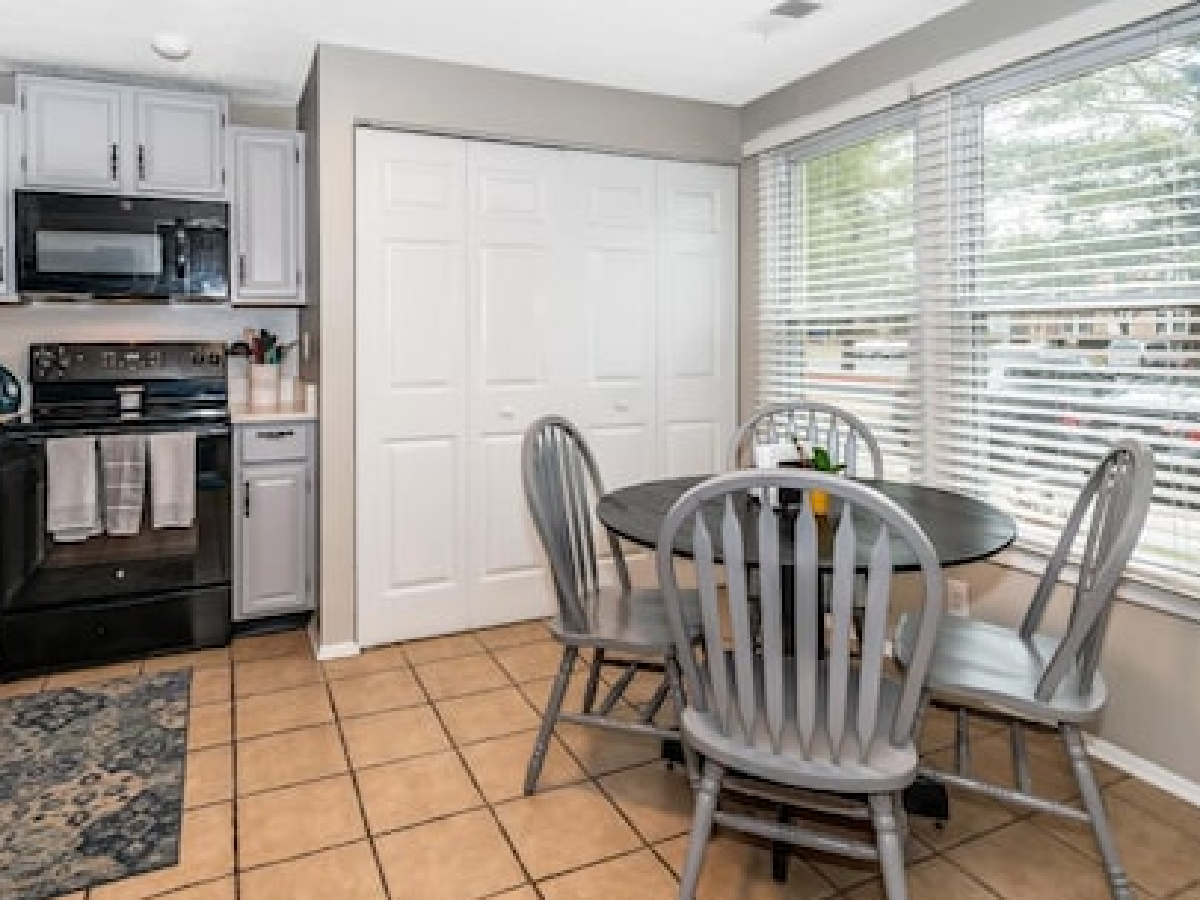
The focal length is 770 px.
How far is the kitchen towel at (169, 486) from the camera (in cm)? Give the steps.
Edge pixels: (172, 432), (172, 528)
Actual span ≈ 37.8 cm
Apparent span = 528 − 432 = 96 px
Depth = focal length × actual span / apparent span = 770 × 37.8 / 96 = 303.2 cm
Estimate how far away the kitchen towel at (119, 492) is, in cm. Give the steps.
Edge pixels: (121, 435), (126, 536)
Actual span ≈ 39.2 cm
Apparent span = √((126 − 121)² + (536 − 435)²) = 101 px
Depth = focal length × actual span / apparent span = 770 × 39.2 / 101 = 298.9 cm
